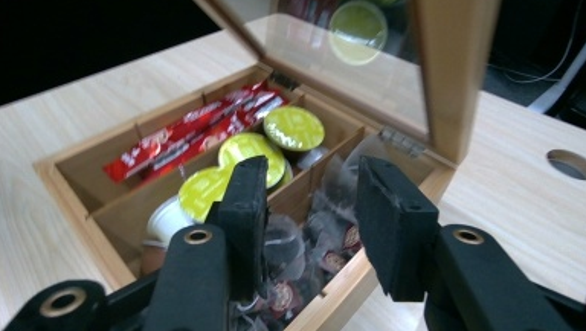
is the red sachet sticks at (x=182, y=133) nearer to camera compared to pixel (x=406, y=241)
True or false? False.
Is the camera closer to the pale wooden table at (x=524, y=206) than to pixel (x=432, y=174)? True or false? False.
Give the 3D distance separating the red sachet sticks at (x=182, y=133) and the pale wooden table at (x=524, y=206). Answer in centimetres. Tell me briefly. Straight line: 33.1 centimetres.
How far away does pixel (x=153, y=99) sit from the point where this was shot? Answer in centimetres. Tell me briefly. Roughly 43.3 centimetres.
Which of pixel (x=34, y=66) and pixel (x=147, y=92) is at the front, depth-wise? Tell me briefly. Pretty sure it's pixel (x=147, y=92).
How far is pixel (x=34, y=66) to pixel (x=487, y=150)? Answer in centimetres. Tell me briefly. Around 89.4 centimetres, point to point.
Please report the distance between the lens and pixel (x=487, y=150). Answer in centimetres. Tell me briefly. Close to 39.0 centimetres.
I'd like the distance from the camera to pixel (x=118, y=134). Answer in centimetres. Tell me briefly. Roughly 26.8 centimetres from the viewpoint.
